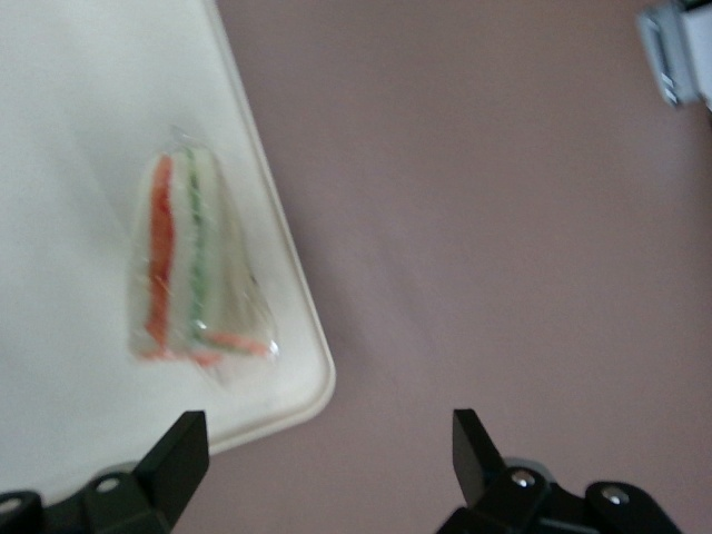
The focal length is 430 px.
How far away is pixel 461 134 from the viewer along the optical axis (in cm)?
31.7

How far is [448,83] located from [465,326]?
18.2cm

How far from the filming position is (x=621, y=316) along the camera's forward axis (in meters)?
0.35

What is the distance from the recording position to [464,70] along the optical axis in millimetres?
314

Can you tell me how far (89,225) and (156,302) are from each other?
3.69 inches

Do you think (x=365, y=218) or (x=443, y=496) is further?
(x=443, y=496)

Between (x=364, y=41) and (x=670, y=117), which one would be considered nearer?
(x=364, y=41)

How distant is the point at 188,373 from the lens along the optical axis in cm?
29.9

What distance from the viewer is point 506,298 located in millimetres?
335

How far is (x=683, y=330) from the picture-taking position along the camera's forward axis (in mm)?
364

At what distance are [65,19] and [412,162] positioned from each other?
24.2cm

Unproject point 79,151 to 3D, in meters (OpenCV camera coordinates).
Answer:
(-0.182, -0.075, 0.275)

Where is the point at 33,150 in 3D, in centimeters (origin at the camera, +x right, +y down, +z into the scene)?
(-20.8, -7.5, 27.0)

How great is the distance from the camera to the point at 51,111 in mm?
270

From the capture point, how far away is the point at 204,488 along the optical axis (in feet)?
1.01

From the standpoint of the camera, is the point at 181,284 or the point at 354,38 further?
the point at 354,38

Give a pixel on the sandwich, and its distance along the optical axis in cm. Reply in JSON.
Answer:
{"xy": [195, 268], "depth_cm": 23.2}

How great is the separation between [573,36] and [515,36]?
0.157 feet
